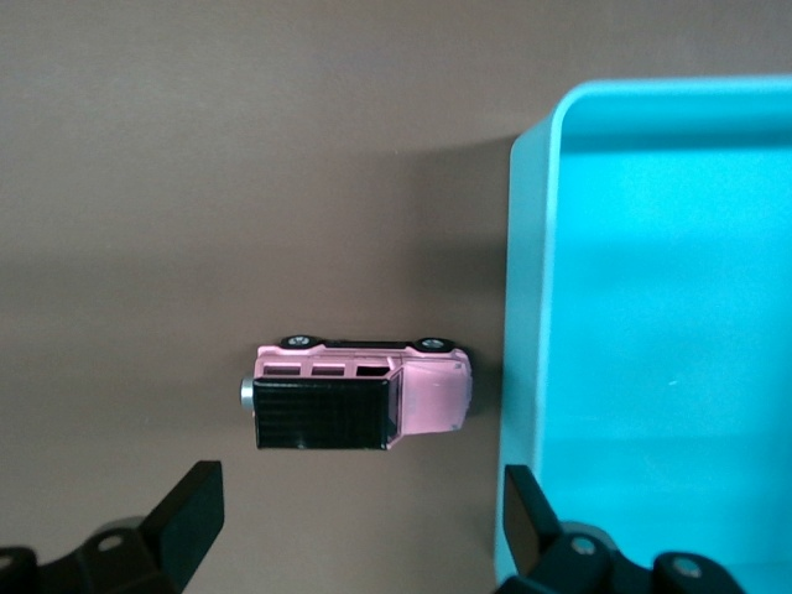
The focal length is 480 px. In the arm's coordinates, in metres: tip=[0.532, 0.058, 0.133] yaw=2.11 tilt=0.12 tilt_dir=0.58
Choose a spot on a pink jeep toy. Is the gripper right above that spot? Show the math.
Pink jeep toy: pixel (317, 392)
Spot straight below the gripper: (376, 362)
Offset right in the image ≈ -0.031 m
Offset up in the image ≈ -0.011 m
Image right, in the arm's axes = (cos(yaw), sin(yaw)) = (cos(2.11), sin(2.11)) = (-0.513, 0.858)
Image up, in the arm's axes = (-sin(yaw), cos(yaw)) = (-0.858, -0.513)
Move = offset right × image right + offset up × image up = -0.031 × (-0.513, 0.858) + (-0.011) × (-0.858, -0.513) = (0.025, -0.021) m
Goal = tip + move = (0.532, 0.058) + (0.025, -0.021) = (0.557, 0.037) m
Length of the move = √(0.025² + (-0.021)²) = 0.033 m
Lined up (within 0.02 m)? 0.033 ≥ 0.02, so no
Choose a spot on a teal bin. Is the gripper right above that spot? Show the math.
Teal bin: pixel (647, 359)
Spot straight below the gripper: (376, 362)
Offset right in the image ≈ 0.171 m
Offset up in the image ≈ -0.014 m
Image right, in the arm's axes = (cos(yaw), sin(yaw)) = (cos(2.11), sin(2.11)) = (-0.513, 0.858)
Image up, in the arm's axes = (-sin(yaw), cos(yaw)) = (-0.858, -0.513)
Move = offset right × image right + offset up × image up = 0.171 × (-0.513, 0.858) + (-0.014) × (-0.858, -0.513) = (-0.076, 0.154) m
Goal = tip + move = (0.532, 0.058) + (-0.076, 0.154) = (0.456, 0.212) m
Length of the move = √((-0.076)² + 0.154²) = 0.172 m
Lined up (within 0.02 m)? 0.172 ≥ 0.02, so no
